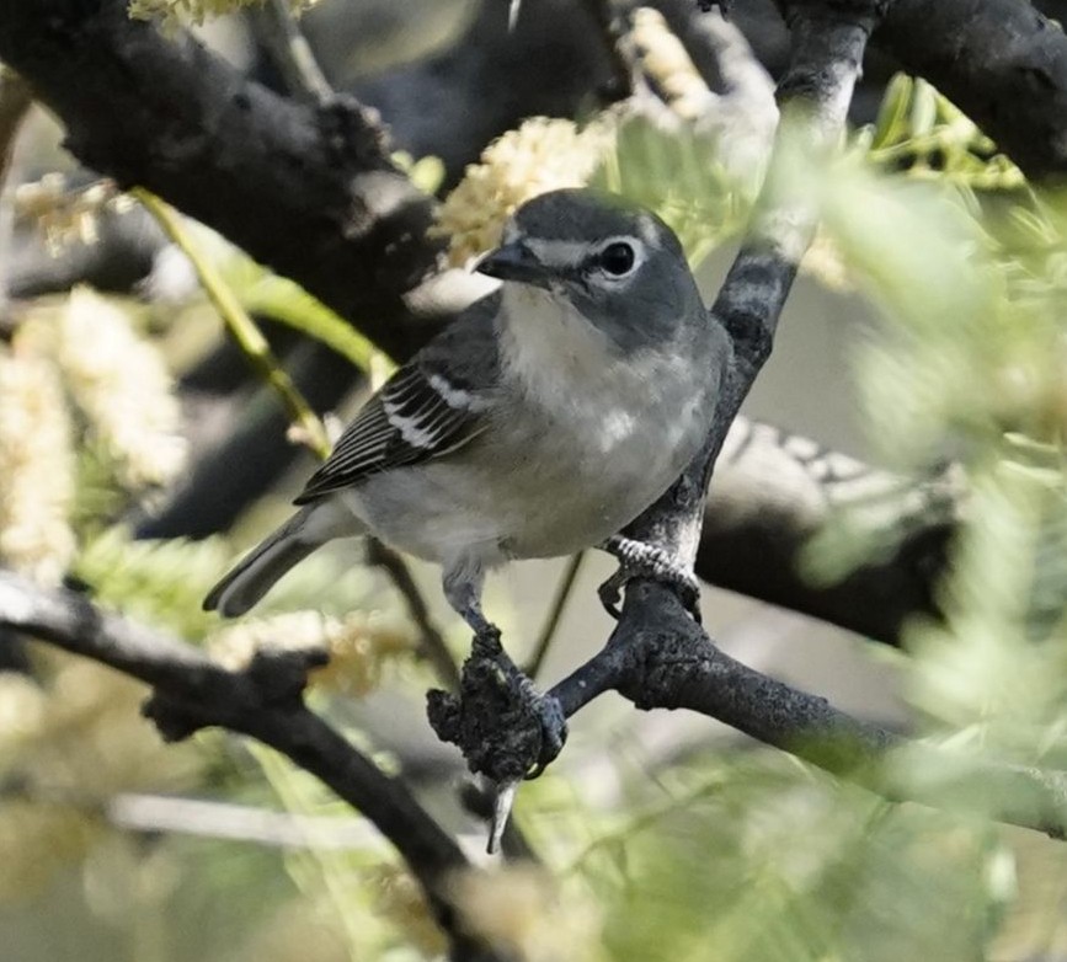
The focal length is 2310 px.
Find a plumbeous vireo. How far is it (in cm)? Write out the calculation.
Pixel: (522, 411)
Endpoints: (223, 614), (692, 274)
Size in pixels = sqrt((692 - 223)^2 + (614 - 274)^2) = 579 px
Physical size ≈ 10.5 cm
Distance = focal length * physical size / size in pixels = 2310 * 10.5 / 579 = 41.9 cm
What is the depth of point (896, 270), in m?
0.23
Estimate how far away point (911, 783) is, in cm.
23.8
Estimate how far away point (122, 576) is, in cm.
41.6
